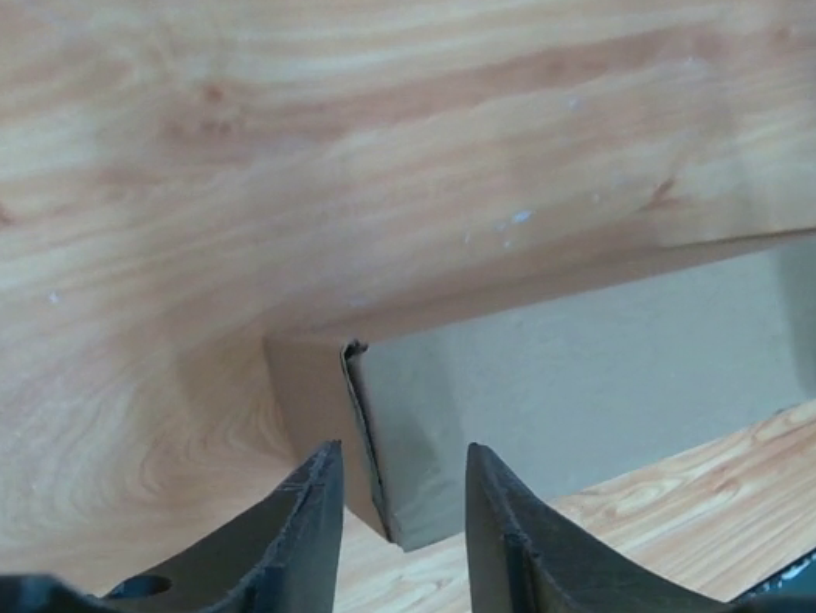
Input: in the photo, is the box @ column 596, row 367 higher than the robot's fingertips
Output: Yes.
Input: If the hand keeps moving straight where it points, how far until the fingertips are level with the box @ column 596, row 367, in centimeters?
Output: Something like 3.4 centimeters.
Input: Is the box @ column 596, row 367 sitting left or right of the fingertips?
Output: For the box @ column 596, row 367, it's right.
